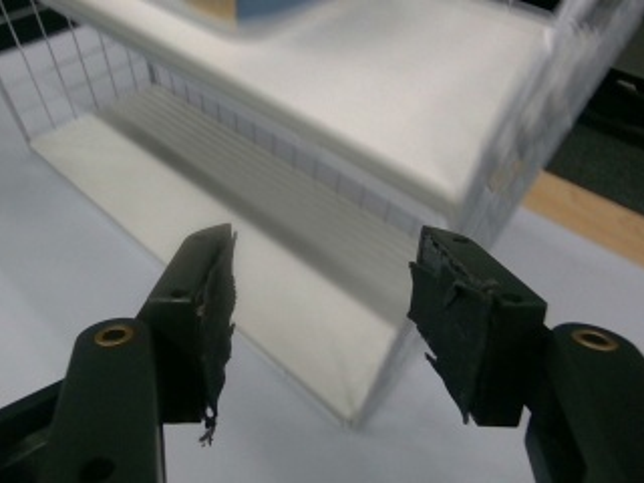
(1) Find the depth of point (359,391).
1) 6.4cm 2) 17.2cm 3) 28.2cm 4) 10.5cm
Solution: 3
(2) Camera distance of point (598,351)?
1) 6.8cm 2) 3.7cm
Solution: 1
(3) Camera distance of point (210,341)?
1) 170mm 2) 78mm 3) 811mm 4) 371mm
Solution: 2
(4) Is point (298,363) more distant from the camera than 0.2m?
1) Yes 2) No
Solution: 1
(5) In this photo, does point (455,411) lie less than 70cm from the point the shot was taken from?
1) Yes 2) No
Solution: 1
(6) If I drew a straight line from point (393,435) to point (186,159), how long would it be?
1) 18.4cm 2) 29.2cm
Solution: 2
